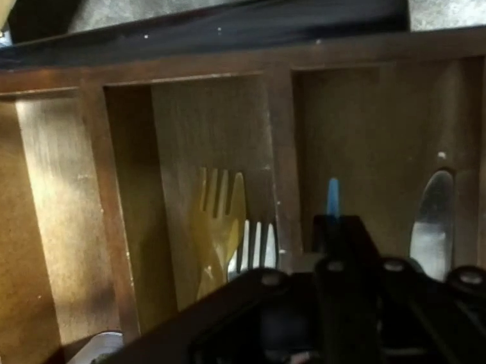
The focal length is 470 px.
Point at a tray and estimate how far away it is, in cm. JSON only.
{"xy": [208, 69], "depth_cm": 17.6}
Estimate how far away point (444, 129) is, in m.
0.186
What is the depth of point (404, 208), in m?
0.199
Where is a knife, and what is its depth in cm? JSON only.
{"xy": [433, 223], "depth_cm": 19.7}
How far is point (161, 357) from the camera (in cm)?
9.2
